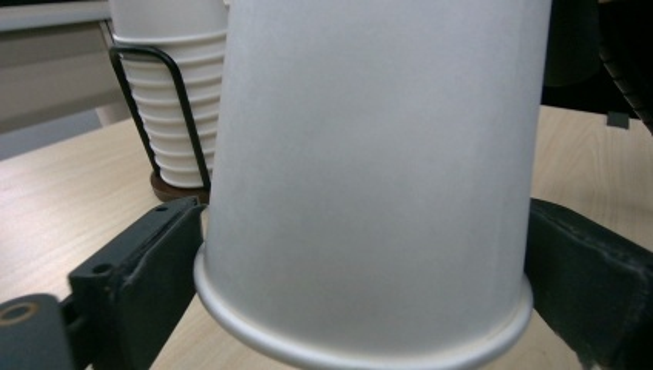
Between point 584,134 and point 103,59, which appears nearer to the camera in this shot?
point 584,134

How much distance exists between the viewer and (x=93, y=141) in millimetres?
418

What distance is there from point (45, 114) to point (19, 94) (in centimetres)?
10.1

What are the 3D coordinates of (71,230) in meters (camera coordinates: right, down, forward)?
(-0.207, 0.036, 0.269)

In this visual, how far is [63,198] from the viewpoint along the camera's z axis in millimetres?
310

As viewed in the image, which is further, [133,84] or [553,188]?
[553,188]

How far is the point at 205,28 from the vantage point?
0.237 m

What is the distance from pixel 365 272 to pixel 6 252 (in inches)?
12.43

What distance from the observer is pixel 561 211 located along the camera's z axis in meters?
0.079

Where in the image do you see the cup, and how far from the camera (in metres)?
(370, 154), 0.054 metres

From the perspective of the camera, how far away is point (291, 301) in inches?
2.39

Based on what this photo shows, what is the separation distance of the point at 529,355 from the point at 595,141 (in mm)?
298

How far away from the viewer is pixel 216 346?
18.1cm

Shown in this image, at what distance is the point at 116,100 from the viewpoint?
4.932ft

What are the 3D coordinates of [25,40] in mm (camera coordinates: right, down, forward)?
(-1084, -521, 1196)

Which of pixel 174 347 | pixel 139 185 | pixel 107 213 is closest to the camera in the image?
pixel 174 347

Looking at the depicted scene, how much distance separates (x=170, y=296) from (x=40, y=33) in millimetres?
1645

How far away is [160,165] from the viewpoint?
11.25 inches
